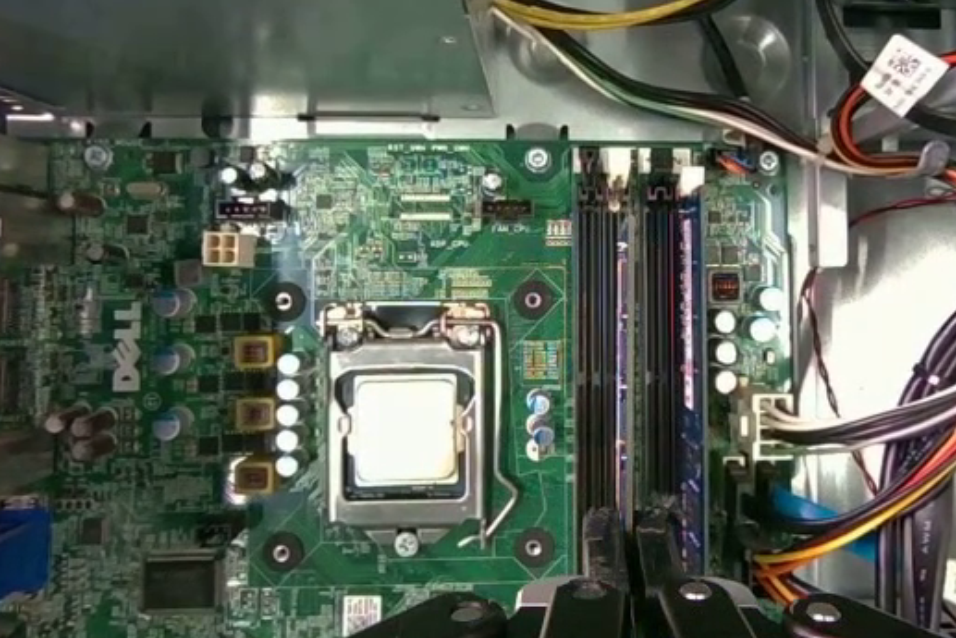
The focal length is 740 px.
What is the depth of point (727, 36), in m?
0.25
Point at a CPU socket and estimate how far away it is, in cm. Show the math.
Pixel: (415, 378)
Edges: (410, 304), (410, 529)
Size in the image = 529 - 304 = 225 px
Physical size ~ 6.7 cm
Depth = focal length * physical size / size in the image = 740 * 6.7 / 225 = 22.0 cm
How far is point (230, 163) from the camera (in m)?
0.22
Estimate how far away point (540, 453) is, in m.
0.22
